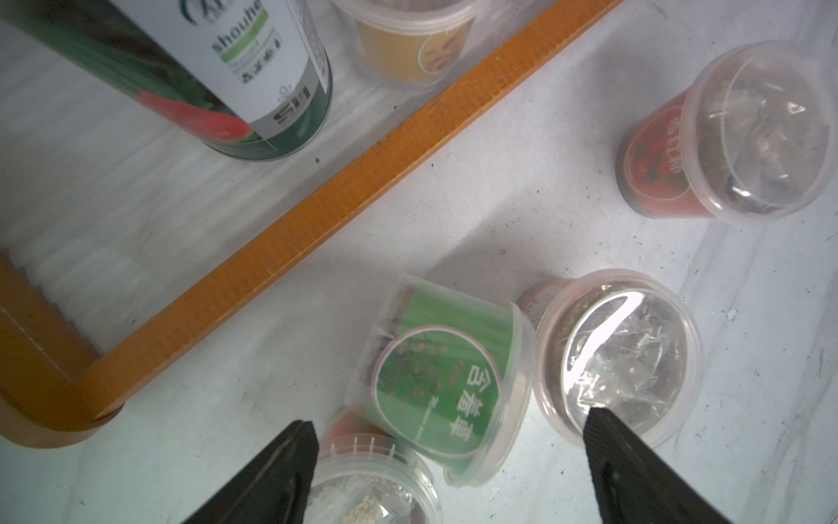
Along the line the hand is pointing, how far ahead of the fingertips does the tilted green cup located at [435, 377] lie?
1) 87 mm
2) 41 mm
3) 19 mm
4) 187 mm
3) 19 mm
